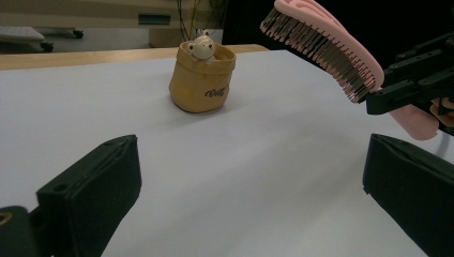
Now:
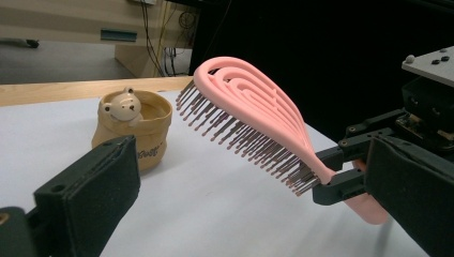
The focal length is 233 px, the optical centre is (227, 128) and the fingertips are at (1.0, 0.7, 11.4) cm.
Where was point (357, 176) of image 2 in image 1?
[408, 84]
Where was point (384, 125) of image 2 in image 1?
[434, 48]
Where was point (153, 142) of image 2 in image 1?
[221, 83]
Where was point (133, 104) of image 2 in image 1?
[211, 43]
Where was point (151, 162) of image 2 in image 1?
[219, 102]
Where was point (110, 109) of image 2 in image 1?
[193, 48]
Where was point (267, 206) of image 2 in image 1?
[319, 137]
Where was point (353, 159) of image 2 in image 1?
[402, 80]
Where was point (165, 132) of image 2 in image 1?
[230, 75]
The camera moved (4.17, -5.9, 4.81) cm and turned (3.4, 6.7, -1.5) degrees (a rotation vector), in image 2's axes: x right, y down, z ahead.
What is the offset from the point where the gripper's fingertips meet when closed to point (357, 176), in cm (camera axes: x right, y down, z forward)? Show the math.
Match in image 1: (408, 84)
Lens distortion: small
Corrected for the turn = (408, 84) rotated by (-3.4, -6.7, 1.5) degrees = (367, 105)
Shift in y = 105 − 176 = -71 px
Pixels from centre = 105 − 128 = -23 px
Depth = (focal length × move down − pixels from centre × move ahead) ÷ shift = (233 × (-5.9) − (-23) × 4.81) ÷ (-71) = (-1374.7 − (-110.63)) ÷ (-71) = -1264.07 ÷ (-71) = 17.8 cm
Right of the camera = (x − centre x) × depth ÷ focal length = (357 − 227) × 17.8 ÷ 233 = 9.9 cm
Down from the camera = (y − centre y) × depth ÷ focal length = (176 − 128) × 17.8 ÷ 233 = 3.7 cm
Offset = (right, down, depth) − fingertips = (9.9, 3.7, 17.8) − (1.0, 0.7, 11.4) = (8.9, 3.0, 6.4) cm
Between the fingers? no
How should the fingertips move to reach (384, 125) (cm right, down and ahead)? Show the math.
Match in image 1: (434, 48)
Lens distortion: small
Corrected for the turn = (434, 48) rotated by (-3.4, -6.7, 1.5) degrees = (388, 74)
Shift in y = 74 − 125 = -51 px
Pixels from centre = 74 − 128 = -54 px
Depth = (focal length × move down − pixels from centre × move ahead) ÷ shift = (233 × (-5.9) − (-54) × 4.81) ÷ (-51) = (-1374.7 − (-259.74)) ÷ (-51) = -1114.96 ÷ (-51) = 21.9 cm
Right of the camera ≈ 15.0 cm
Down from the camera ≈ -0.3 cm
Offset = (right, down, depth) − fingertips = (15.0, -0.3, 21.9) − (1.0, 0.7, 11.4) = (14.0, -1.0, 10.5) cm
Between the fingers? no
